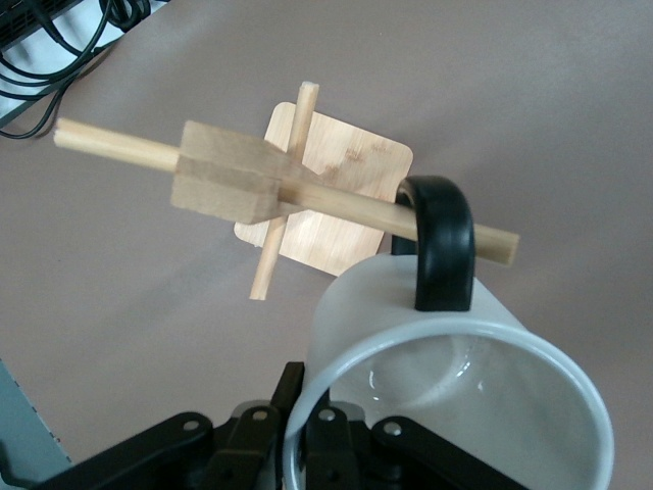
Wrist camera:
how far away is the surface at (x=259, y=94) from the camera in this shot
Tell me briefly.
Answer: Depth: 44.1 centimetres.
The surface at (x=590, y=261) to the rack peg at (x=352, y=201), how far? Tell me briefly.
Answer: Close to 41.5 centimetres.
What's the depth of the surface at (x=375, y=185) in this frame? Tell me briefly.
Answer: Estimated at 43.6 centimetres.
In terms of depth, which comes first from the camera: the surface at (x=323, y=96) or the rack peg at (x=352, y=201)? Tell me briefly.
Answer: The rack peg at (x=352, y=201), I think.
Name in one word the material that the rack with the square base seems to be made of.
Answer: Wood
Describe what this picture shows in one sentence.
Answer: A black gripper holds a white mug with a black handle by its rim near a wooden rack with pegs on a plain greyish-brown surface, with black cables in the upper left corner.
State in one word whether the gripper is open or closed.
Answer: Closed
